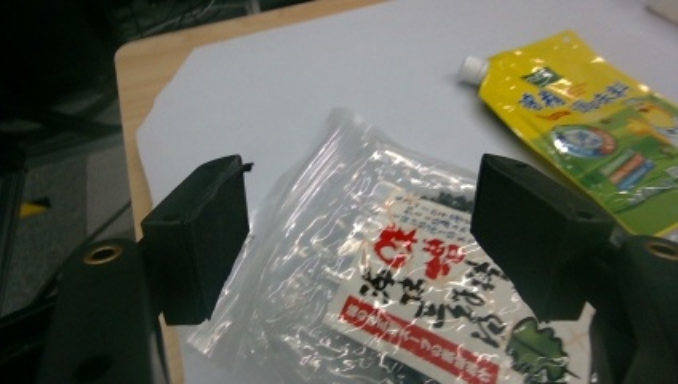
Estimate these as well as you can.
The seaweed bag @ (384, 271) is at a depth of 19 centimeters.
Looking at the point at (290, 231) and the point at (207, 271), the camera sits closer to the point at (207, 271).
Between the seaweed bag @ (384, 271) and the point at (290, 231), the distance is 7 centimeters.
